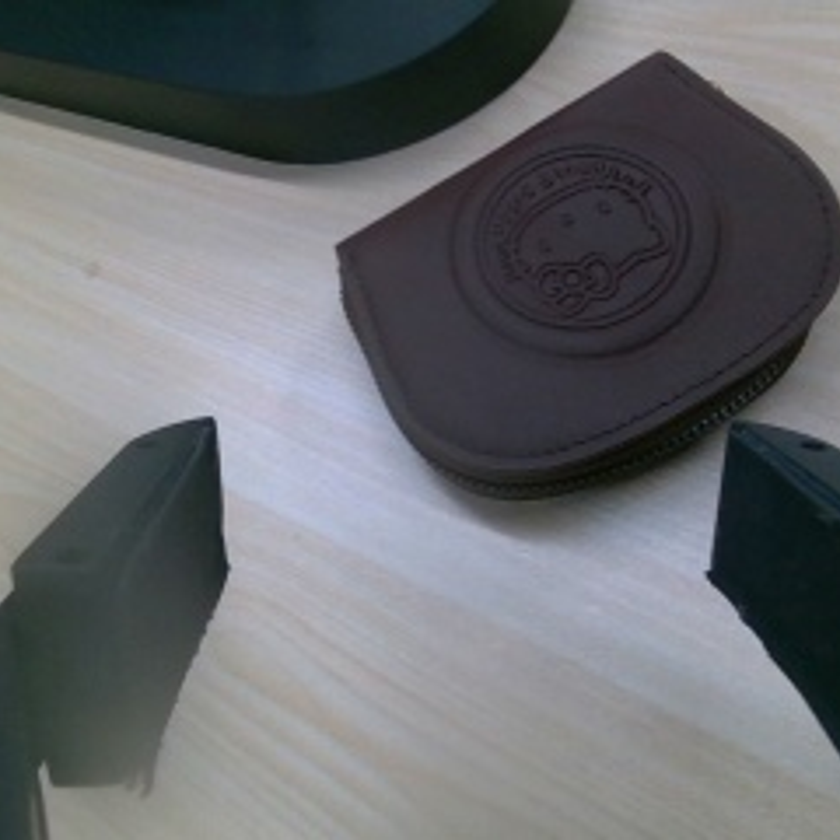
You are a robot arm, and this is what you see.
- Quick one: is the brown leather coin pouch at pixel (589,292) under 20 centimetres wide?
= Yes.
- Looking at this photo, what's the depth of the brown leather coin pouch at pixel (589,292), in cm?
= 16.9
